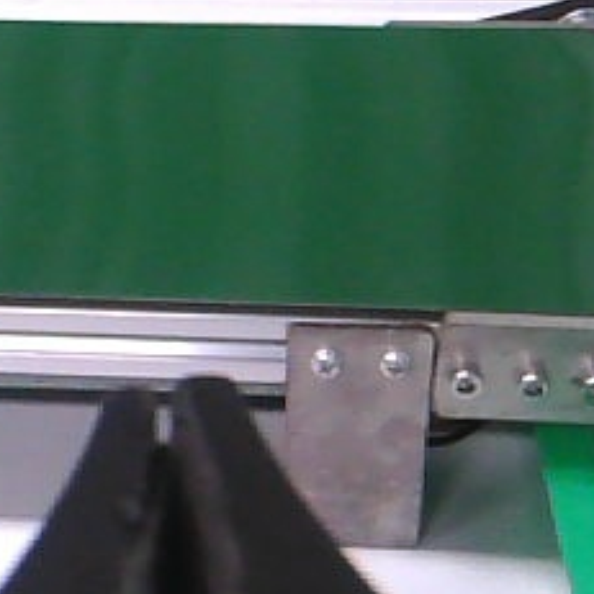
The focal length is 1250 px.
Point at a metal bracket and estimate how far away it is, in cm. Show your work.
Location: (358, 381)
Edge pixels: (286, 434), (425, 434)
Size in the image = 425 − 286 = 139 px
Real size ≈ 3.3 cm
Distance = focal length × real size ÷ size in the image = 1250 × 3.3 ÷ 139 = 29.7 cm
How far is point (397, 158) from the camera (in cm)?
34.8
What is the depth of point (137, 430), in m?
0.101
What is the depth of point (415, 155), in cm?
34.9
